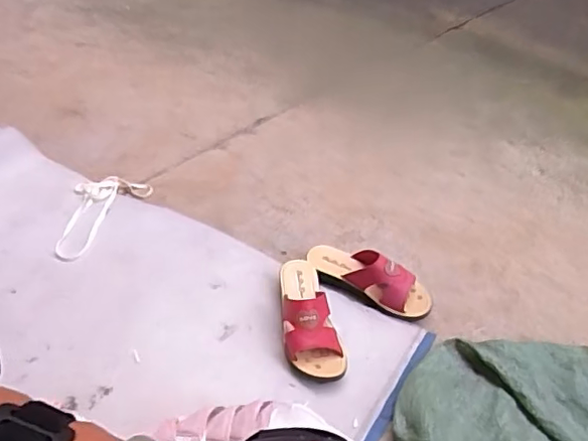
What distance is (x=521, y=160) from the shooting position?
4.290 ft

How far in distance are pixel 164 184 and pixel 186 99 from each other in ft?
1.13

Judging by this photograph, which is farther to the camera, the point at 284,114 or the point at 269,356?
the point at 284,114

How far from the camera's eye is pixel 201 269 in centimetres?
101.1

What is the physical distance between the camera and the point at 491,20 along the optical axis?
6.167ft

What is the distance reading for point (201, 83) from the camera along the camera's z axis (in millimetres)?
1537

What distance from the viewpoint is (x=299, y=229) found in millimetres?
1112

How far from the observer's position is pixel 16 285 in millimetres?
1006

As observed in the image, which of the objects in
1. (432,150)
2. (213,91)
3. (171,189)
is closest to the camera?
(171,189)

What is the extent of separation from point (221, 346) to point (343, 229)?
34.9cm

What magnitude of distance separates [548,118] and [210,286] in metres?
0.98

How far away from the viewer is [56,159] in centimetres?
125.0

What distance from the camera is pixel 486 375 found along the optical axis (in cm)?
86.6

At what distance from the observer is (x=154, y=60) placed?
1.62 m

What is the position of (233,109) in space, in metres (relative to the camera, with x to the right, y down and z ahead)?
(-0.154, -0.282, 1.440)

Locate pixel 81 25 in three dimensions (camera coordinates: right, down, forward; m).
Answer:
(-0.666, -0.610, 1.784)

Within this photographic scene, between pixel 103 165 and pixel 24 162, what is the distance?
0.554ft

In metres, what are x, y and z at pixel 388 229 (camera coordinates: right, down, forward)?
(0.188, 0.017, 1.130)

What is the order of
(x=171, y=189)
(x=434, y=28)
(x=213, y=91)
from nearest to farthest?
1. (x=171, y=189)
2. (x=213, y=91)
3. (x=434, y=28)

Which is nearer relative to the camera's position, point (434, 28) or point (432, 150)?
point (432, 150)

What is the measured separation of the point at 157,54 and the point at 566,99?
114.6cm

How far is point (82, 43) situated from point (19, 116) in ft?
1.27

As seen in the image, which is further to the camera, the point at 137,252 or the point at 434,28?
the point at 434,28
